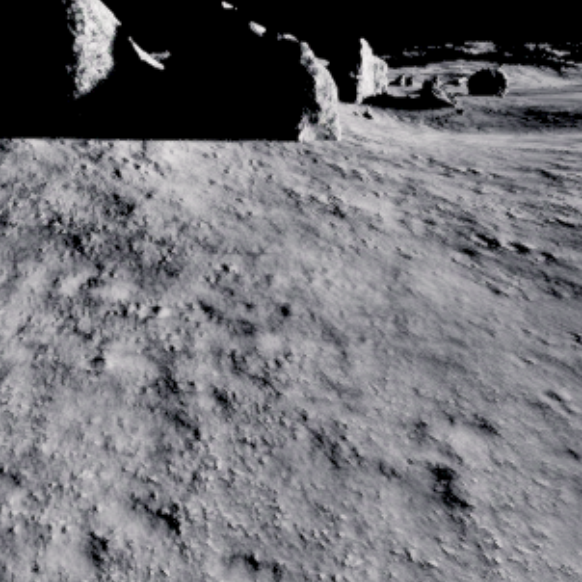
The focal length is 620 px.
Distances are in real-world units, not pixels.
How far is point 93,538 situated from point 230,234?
13.1 metres

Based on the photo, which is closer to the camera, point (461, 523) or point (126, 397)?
point (461, 523)

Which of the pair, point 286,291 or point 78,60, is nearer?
point 286,291

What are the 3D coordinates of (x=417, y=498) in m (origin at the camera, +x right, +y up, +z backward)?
(1.83, -3.04, -9.66)

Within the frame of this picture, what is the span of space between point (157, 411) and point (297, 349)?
375cm

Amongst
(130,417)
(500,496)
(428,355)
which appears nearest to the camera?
(500,496)

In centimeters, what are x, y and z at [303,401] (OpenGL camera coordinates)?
(19, -205, -1190)

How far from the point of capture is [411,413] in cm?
1175

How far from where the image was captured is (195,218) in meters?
21.5

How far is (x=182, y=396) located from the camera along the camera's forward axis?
1169cm

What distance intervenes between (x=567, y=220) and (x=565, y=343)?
10.5 m

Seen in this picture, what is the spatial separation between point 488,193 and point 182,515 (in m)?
21.9

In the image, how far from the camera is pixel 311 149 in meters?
33.5

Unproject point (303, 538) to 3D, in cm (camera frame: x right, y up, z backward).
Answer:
(13, -334, -873)

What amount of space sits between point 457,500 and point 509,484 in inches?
38.7

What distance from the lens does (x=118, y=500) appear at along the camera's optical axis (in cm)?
905

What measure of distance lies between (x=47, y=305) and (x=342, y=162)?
19.7m

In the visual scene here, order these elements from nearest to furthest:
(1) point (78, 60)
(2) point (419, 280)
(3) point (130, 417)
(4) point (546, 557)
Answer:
(4) point (546, 557) < (3) point (130, 417) < (2) point (419, 280) < (1) point (78, 60)

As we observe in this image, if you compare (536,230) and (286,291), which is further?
(536,230)

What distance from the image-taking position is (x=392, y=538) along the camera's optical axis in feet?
29.1

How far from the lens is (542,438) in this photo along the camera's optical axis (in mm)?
11272

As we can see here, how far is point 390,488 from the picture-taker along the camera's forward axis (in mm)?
9814

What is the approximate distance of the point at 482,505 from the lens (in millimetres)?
9608
